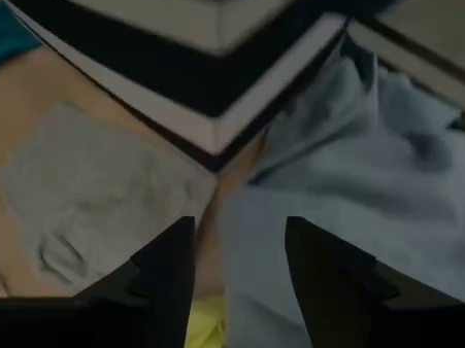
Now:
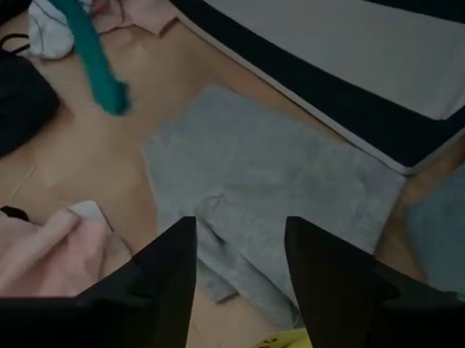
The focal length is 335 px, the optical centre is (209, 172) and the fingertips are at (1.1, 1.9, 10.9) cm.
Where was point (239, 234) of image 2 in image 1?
[90, 249]
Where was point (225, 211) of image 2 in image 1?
[78, 229]
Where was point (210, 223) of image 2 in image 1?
[68, 241]
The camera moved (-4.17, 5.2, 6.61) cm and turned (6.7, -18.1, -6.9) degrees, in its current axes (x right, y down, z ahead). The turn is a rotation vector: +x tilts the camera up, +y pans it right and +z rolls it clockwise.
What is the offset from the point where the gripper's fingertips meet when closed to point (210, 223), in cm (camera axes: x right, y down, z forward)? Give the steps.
Match in image 1: (68, 241)
Lens distortion: small
With the camera's turn undone = (68, 241) rotated by (-6.7, 18.1, 6.9) degrees = (170, 265)
Shift in y = 265 − 223 = 42 px
Pixels from centre = 265 − 172 = 93 px
Depth = (focal length × move down − pixels from centre × move ahead) ÷ shift = (335 × 5.2 − 93 × 6.61) ÷ 42 = (1742 − 614.73) ÷ 42 = 1127.27 ÷ 42 = 26.8 cm
Right of the camera = (x − centre x) × depth ÷ focal length = (210 − 209) × 26.8 ÷ 335 = 0.1 cm
Down from the camera = (y − centre y) × depth ÷ focal length = (223 − 172) × 26.8 ÷ 335 = 4.1 cm
From the fingertips = (right, down, depth) − fingertips = (0.1, 4.1, 26.8) − (1.1, 1.9, 10.9) = (-1.0, 2.2, 15.9) cm
Between the fingers? no
